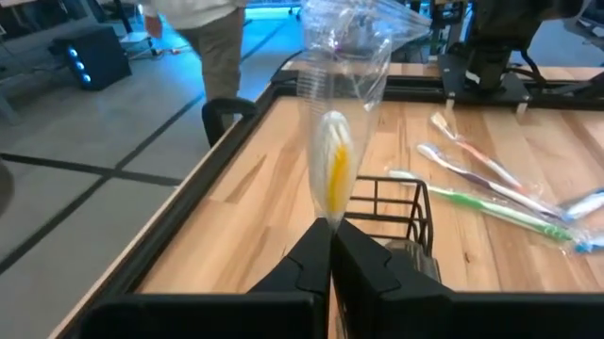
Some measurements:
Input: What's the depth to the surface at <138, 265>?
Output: Maybe 29.4 cm.
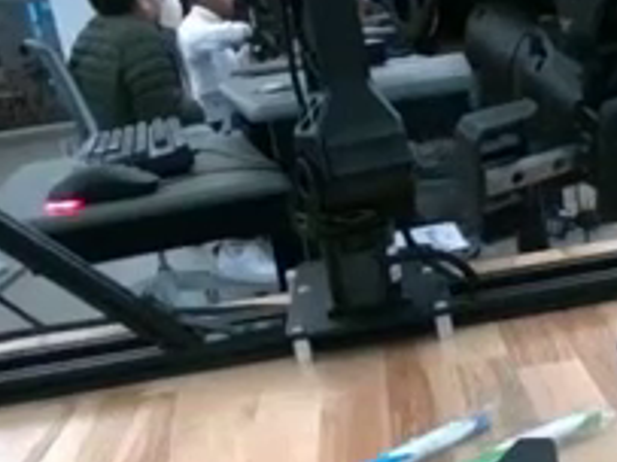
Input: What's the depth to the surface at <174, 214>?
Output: Maybe 116.9 cm.
